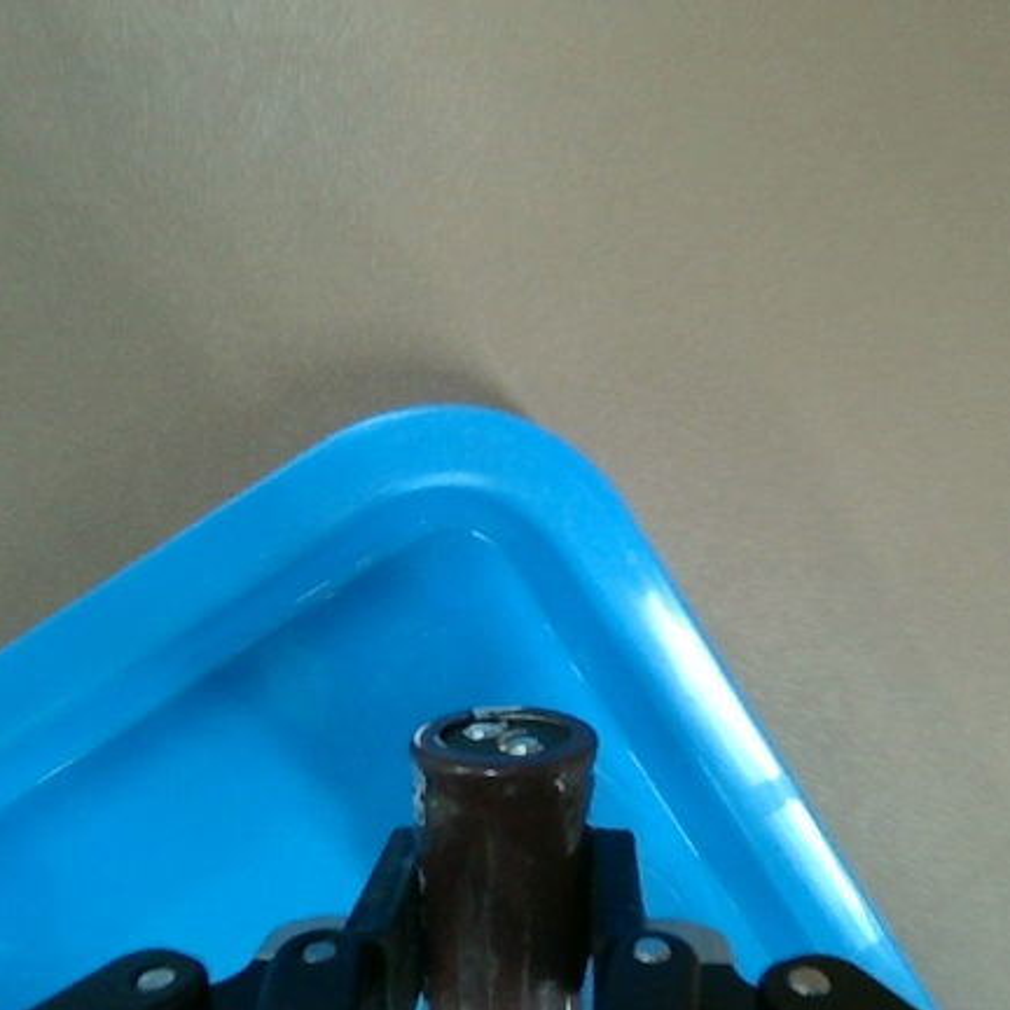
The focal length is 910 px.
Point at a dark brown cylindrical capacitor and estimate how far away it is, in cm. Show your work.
Location: (503, 866)
Opposite edges: (422, 914), (587, 914)
Size in the image = 587 − 422 = 165 px
Physical size ≈ 2.5 cm
Distance from the camera = focal length × physical size / size in the image = 910 × 2.5 / 165 = 13.8 cm
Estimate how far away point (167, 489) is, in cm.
17.8
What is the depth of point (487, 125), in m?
0.173
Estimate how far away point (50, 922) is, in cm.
18.6
